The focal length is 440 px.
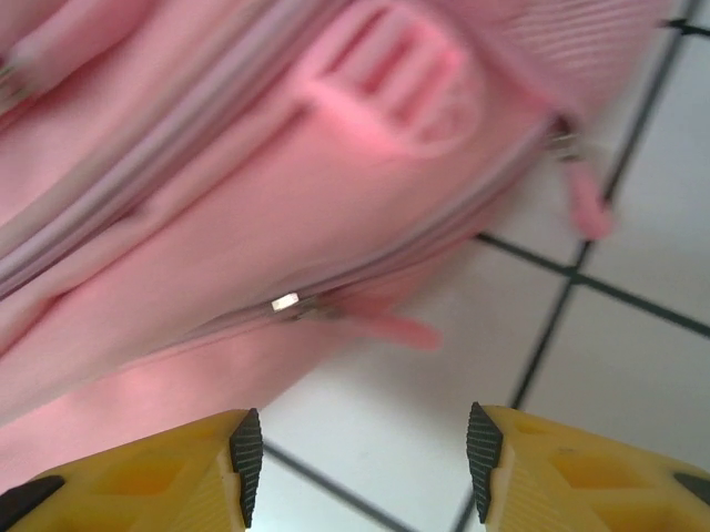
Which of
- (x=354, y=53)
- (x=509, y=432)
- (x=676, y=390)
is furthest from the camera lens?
(x=676, y=390)

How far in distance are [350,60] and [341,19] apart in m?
0.01

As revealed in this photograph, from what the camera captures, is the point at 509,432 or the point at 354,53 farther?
the point at 354,53

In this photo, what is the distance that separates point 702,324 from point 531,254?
0.182ft

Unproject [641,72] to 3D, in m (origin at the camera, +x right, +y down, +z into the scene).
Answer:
(0.103, -0.071, 0.155)

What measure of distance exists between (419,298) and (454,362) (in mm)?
25

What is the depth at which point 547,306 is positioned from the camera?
0.15m

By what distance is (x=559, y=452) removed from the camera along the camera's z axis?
69mm

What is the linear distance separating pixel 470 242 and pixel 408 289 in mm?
29

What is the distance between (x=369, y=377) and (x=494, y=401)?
0.04 m

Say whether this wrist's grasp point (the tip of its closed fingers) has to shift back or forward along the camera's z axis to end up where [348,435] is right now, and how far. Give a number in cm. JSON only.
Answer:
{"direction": "forward", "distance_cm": 5.6}

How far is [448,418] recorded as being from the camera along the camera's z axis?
14.5 centimetres

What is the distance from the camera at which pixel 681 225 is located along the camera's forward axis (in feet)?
0.47

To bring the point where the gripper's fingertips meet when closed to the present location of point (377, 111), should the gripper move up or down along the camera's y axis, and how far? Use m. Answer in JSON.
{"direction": "up", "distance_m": 0.072}

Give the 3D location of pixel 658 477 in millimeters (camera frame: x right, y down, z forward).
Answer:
(43, 29, 61)

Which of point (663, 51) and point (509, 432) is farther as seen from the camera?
point (663, 51)

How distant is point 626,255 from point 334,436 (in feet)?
0.38

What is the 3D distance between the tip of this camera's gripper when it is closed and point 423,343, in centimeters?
6.0

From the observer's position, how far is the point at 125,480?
6.8 cm

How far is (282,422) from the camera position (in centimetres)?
15.4

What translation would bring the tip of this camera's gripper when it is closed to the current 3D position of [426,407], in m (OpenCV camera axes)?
(0.022, 0.011, 0.054)

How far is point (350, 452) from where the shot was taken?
0.15 m

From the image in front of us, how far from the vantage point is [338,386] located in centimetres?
15.3

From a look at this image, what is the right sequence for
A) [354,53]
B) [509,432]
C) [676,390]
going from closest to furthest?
1. [509,432]
2. [354,53]
3. [676,390]

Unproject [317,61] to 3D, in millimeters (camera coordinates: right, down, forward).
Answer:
(-9, -49, 103)

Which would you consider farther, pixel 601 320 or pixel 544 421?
pixel 601 320

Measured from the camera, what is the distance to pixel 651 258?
143mm
